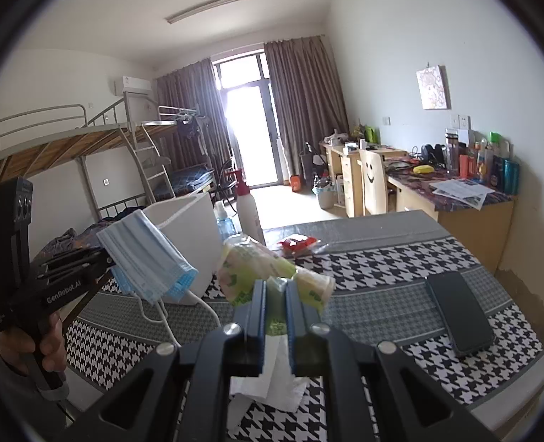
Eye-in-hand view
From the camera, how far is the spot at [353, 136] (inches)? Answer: Around 103.8 inches.
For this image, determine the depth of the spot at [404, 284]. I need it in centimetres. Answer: Around 30.9 centimetres.
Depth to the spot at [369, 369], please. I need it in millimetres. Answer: Around 56 millimetres.
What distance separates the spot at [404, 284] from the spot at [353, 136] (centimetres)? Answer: Around 278.4 centimetres.
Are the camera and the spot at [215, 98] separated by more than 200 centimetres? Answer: Yes.
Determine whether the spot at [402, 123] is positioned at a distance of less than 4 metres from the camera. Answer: Yes.
